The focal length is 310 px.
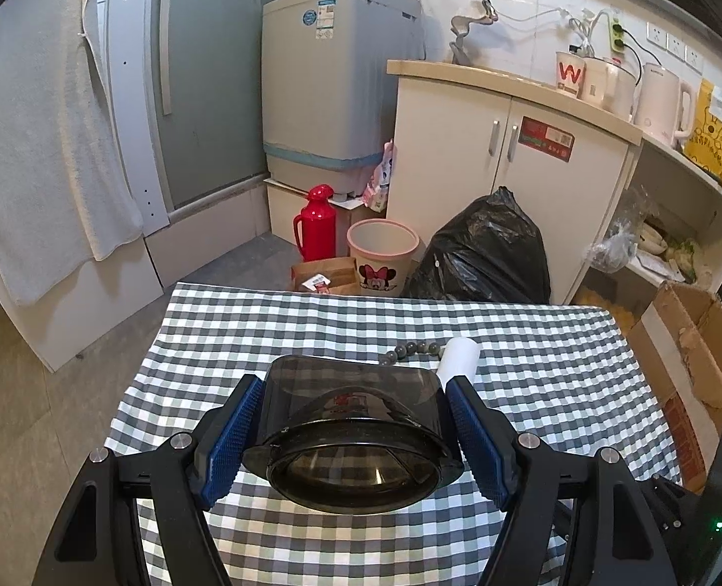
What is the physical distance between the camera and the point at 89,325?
0.806 meters

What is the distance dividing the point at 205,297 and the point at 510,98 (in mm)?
821

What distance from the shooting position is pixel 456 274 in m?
0.796

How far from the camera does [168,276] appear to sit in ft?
3.557

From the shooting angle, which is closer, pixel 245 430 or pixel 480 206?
pixel 245 430

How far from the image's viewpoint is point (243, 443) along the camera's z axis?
86 mm

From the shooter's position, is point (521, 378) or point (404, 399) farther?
point (521, 378)

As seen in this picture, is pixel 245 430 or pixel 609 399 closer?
pixel 245 430

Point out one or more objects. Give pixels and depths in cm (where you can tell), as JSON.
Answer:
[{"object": "red thermos", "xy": [316, 222], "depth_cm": 97.1}, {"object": "black rubbish bag", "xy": [486, 252], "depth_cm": 76.5}, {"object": "open cardboard box", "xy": [691, 352]}, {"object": "dark translucent container", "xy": [351, 437], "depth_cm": 7.8}, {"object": "white cabinet", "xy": [506, 167], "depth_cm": 73.4}, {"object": "checked tablecloth", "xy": [541, 357], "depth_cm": 29.0}]

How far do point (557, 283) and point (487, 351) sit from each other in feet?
2.268

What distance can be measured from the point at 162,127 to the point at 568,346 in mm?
1228

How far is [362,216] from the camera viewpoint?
1101mm

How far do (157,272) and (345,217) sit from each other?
77.1 cm

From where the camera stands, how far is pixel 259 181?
4.061 feet

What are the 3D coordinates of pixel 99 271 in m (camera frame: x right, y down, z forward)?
(-0.901, -0.082, 0.780)

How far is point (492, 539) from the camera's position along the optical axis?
154 mm

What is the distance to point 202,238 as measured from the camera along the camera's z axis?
3.755ft

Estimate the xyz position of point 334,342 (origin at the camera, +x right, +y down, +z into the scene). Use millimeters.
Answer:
(-25, 47, 292)
